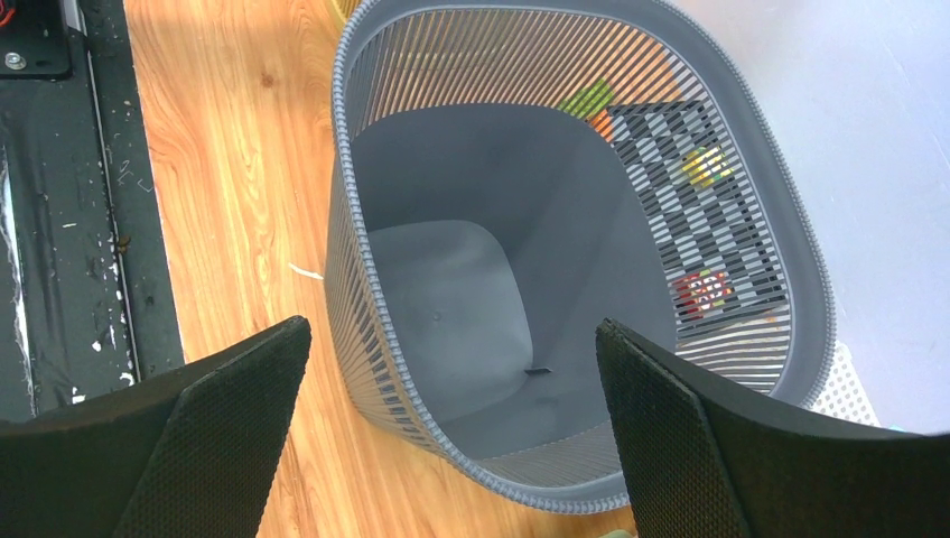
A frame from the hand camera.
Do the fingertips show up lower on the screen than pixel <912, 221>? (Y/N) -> Y.
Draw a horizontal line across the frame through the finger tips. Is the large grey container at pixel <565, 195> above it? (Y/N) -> Y.
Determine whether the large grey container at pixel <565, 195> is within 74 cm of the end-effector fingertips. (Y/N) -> Y.
